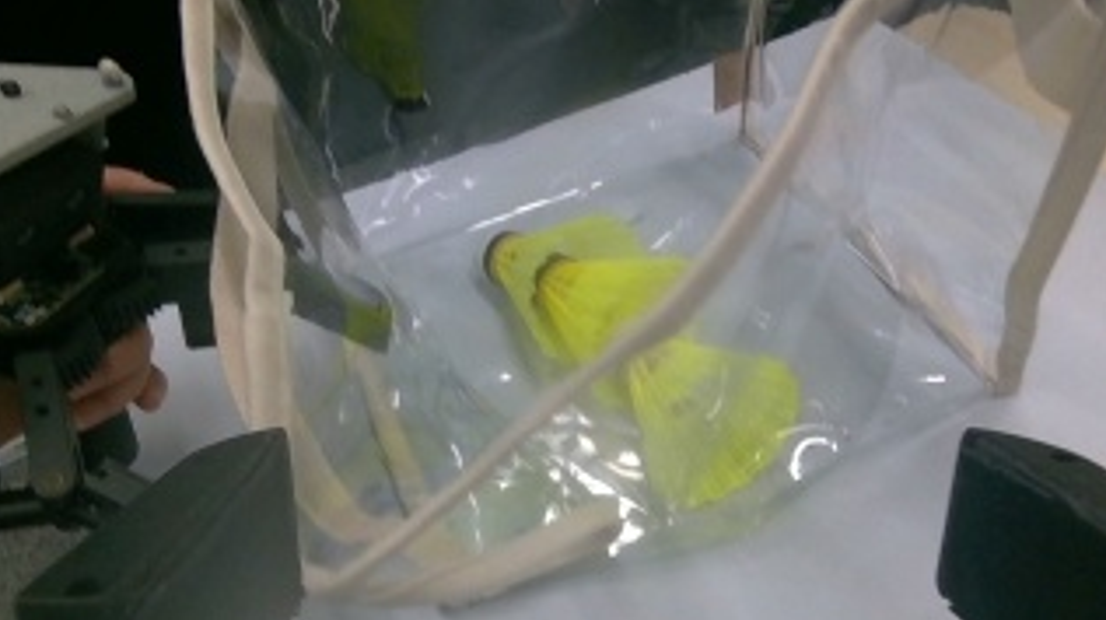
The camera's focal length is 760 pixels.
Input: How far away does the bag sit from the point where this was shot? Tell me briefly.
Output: Around 0.330 meters.
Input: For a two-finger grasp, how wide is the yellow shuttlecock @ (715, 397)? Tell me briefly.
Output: Roughly 0.063 meters.
